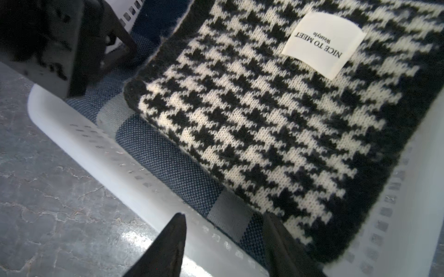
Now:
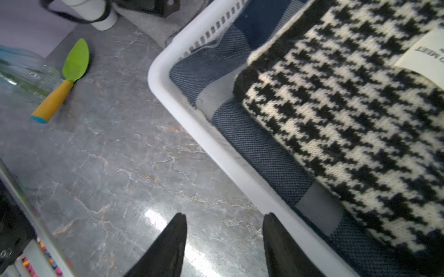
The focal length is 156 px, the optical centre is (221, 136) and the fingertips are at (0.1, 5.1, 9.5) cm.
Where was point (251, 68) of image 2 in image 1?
[135, 79]
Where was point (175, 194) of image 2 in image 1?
[111, 224]
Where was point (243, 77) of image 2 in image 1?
[129, 91]
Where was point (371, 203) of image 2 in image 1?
[263, 203]
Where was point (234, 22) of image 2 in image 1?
[134, 27]
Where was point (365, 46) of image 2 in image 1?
[254, 37]
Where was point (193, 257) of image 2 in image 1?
out of view
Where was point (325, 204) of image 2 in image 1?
[234, 210]
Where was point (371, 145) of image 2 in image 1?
[263, 142]
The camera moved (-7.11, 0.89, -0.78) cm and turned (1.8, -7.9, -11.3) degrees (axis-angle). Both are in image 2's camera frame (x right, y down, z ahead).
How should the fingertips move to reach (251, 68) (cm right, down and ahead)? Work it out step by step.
Same point in image 1: (135, 79)
Lens distortion: small
Without the rotation = (135, 79) rotated by (-1.8, 7.9, 11.3) degrees = (173, 75)
Shift in x = 173 − 251 = -78 px
Pixels from centre = 173 − 221 = -48 px
Depth = (focal length × move right − pixels from centre × move ahead) / shift = (156 × (-7.11) − (-48) × (-0.78)) / (-78) = (-1109.16 − 37.44) / (-78) = -1146.6 / (-78) = 14.7 cm
Right of the camera ≈ 2.8 cm
Down from the camera ≈ -6.0 cm
Offset = (right, down, depth) − fingertips = (2.8, -6.0, 14.7) − (0.1, 5.1, 9.5) = (2.7, -11.1, 5.2) cm
Would closing now pinch that exact spot? no
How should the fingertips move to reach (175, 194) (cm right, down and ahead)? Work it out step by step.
Same point in image 1: (111, 224)
Lens distortion: small
Without the rotation = (111, 224) rotated by (-1.8, 7.9, 11.3) degrees = (125, 203)
Shift in x = 125 − 175 = -50 px
Pixels from centre = 125 − 221 = -96 px
Depth = (focal length × move right − pixels from centre × move ahead) / shift = (156 × (-7.11) − (-96) × (-0.78)) / (-50) = (-1109.16 − 74.88) / (-50) = -1184.04 / (-50) = 23.7 cm
Right of the camera ≈ -7.0 cm
Down from the camera ≈ 8.1 cm
Offset = (right, down, depth) − fingertips = (-7.0, 8.1, 23.7) − (0.1, 5.1, 9.5) = (-7.1, 3.0, 14.2) cm
Would closing now pinch that exact spot? no
